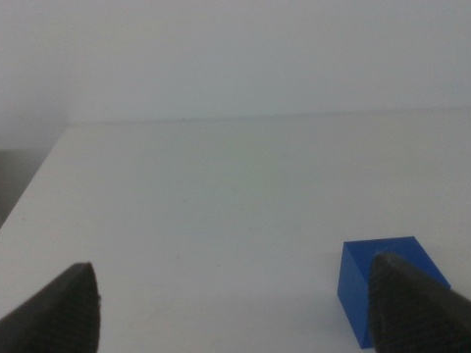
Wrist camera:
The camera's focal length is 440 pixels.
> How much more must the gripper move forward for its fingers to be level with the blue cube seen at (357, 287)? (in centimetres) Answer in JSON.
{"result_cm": 14.8}
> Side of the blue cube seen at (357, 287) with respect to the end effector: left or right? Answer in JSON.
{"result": "right"}
